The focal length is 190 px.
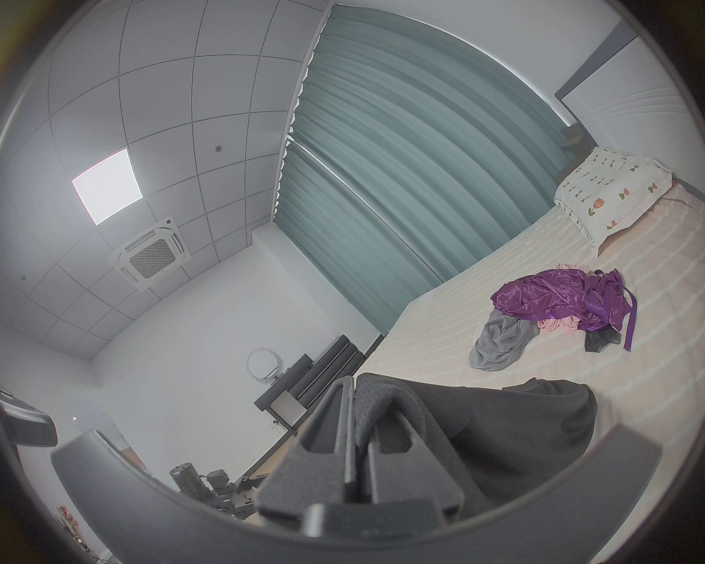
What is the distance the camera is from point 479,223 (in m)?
1.347

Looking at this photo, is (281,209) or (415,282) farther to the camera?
(281,209)

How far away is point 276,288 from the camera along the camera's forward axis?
319.1 centimetres

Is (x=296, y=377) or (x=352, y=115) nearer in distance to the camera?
(x=352, y=115)

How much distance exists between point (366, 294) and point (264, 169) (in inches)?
90.57

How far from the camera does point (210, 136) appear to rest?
4.228 ft

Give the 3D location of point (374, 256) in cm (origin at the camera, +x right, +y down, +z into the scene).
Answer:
(27.5, -30.8, 228.4)

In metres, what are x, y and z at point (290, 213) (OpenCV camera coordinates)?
(-0.986, -1.103, 2.872)

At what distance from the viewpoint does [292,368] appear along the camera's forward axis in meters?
2.468

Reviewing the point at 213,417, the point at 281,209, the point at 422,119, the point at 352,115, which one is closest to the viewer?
the point at 422,119

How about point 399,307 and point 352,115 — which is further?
point 399,307

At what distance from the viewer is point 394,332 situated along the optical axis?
1539mm

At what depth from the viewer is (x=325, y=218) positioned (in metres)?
2.441

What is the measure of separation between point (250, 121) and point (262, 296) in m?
2.525

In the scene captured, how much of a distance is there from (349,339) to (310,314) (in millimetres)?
800

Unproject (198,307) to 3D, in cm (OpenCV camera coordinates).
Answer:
(-248.0, 40.7, 255.1)

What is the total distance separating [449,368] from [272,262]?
3138 mm

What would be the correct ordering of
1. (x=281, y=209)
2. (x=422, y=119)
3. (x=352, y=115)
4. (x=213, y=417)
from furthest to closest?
(x=281, y=209) > (x=213, y=417) > (x=352, y=115) > (x=422, y=119)

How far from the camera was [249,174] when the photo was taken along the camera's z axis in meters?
2.100

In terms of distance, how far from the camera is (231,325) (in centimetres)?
265.8

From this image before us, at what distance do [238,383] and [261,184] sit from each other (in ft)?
9.599

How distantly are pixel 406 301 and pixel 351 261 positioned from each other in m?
0.906

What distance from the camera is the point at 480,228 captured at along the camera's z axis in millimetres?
1367
